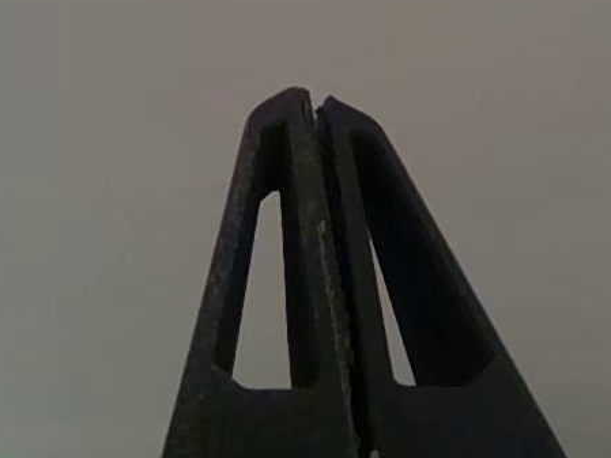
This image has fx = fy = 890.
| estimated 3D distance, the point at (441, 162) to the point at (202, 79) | 0.17 metres |
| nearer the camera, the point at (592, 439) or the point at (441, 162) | the point at (441, 162) |
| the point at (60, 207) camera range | 0.61 metres |
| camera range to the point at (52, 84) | 0.54 metres |
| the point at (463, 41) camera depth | 0.53 metres |
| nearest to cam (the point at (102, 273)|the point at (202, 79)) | the point at (202, 79) |
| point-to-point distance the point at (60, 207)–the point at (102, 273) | 0.07 metres |
